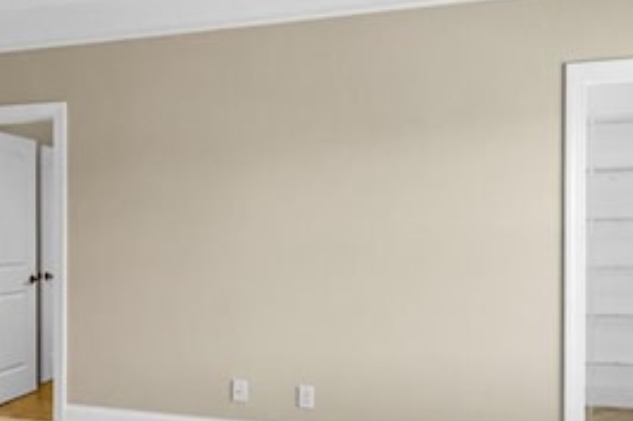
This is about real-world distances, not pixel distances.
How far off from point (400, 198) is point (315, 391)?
117 cm

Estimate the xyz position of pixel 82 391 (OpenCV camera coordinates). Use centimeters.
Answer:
(-147, 114, 398)

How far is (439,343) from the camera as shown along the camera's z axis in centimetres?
379

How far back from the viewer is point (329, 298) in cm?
387

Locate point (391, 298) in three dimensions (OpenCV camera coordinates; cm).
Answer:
(37, 49, 383)

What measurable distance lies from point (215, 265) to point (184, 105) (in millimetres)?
977

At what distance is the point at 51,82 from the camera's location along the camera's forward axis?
4118 millimetres

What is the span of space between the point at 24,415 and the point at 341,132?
283cm

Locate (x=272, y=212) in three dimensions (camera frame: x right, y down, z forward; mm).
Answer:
(-276, 18, 3925)

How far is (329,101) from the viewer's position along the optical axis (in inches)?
155

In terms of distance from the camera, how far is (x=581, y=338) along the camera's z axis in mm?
3713

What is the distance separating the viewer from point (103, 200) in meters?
4.05

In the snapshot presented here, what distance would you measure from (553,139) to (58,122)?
2.80m

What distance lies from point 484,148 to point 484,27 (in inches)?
24.8

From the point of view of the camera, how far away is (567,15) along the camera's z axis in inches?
150

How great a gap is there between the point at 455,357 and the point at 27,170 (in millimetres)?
3385

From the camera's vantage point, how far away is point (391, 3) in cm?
389

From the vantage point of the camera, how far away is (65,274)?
403 centimetres
